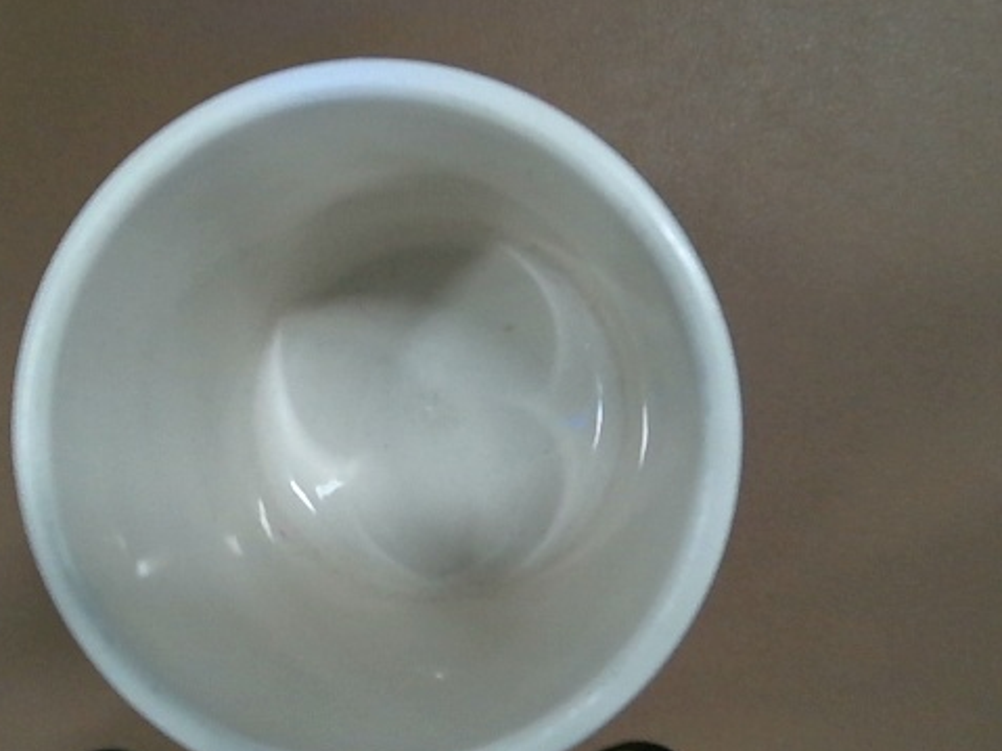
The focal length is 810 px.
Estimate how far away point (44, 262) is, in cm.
19.7
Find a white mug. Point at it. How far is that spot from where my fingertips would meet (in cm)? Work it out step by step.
Where the fingertips would meet: pixel (388, 691), depth ≈ 16.4 cm
White mug: pixel (379, 392), depth ≈ 18.5 cm
Forward = object depth - fingertip depth = 18.5 - 16.4 = 2.1 cm
Right of the fingertips ≈ -0.3 cm
Down from the fingertips ≈ -6.1 cm
Distance = sqrt(forward^2 + right^2 + down^2) = sqrt(2.1^2 + (-0.3)^2 + (-6.1)^2) = 6.5 cm
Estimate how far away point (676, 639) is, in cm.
10.0
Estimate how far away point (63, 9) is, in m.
0.19
